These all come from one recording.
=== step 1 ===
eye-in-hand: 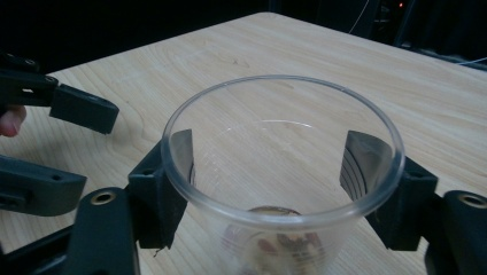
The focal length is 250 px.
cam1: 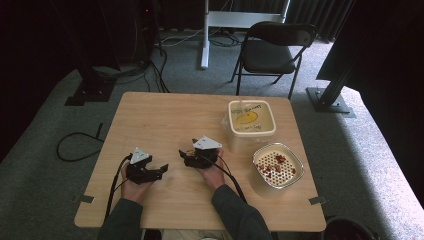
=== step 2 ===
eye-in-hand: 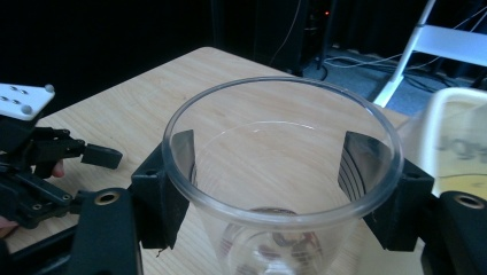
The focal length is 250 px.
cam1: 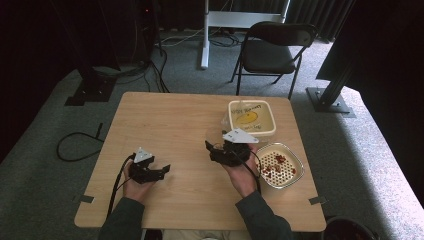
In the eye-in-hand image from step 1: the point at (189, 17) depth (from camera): 99.8 centimeters.
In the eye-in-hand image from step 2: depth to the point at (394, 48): 180.9 centimeters.
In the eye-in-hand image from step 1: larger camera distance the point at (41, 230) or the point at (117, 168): The point at (117, 168).
